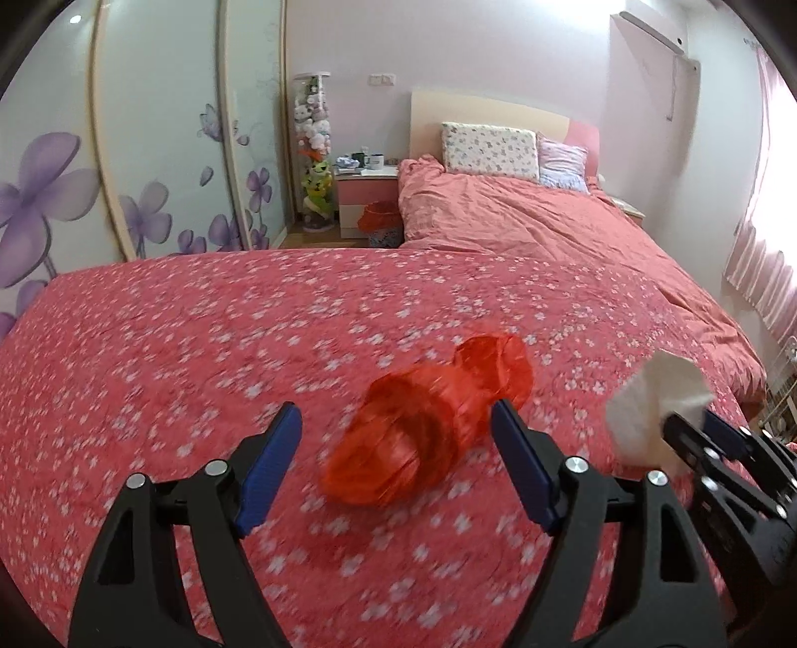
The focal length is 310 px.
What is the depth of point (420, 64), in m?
1.521
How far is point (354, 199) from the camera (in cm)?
185.0
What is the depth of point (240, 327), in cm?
26.1
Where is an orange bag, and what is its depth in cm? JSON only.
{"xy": [419, 417], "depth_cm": 14.9}
